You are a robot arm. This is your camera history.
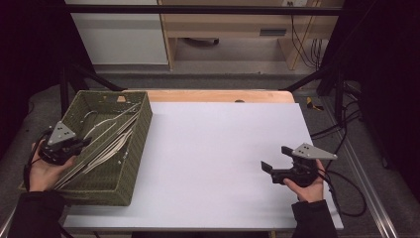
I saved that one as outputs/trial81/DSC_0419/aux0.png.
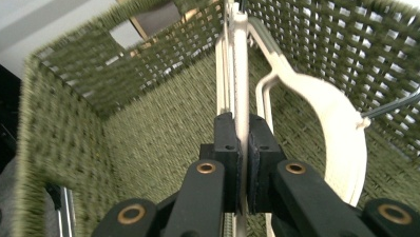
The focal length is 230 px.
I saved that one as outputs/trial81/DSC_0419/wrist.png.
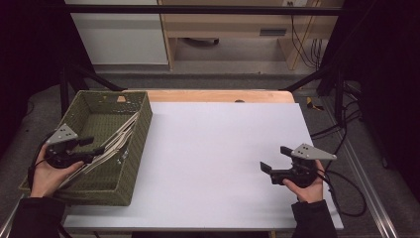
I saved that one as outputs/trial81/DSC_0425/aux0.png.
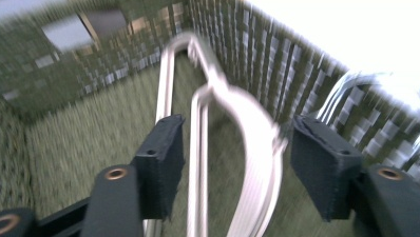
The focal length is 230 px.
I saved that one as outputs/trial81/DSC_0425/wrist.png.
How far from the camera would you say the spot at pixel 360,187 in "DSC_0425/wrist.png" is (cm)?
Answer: 7
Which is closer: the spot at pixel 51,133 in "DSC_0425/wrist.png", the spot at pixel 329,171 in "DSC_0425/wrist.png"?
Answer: spot at pixel 329,171 in "DSC_0425/wrist.png"
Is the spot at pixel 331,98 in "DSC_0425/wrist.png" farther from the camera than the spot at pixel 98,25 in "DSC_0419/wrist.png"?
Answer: No.
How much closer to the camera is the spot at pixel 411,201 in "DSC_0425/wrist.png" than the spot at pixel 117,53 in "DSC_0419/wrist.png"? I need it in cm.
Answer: 23
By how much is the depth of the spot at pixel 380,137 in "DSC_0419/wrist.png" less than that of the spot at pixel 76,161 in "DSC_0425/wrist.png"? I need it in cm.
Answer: 5
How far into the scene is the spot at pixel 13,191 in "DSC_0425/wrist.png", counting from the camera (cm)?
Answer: 21
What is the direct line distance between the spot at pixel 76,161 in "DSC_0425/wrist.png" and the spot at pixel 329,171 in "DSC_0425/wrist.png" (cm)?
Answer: 26
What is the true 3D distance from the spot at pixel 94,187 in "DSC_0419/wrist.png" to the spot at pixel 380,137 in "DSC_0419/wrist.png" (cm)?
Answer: 27
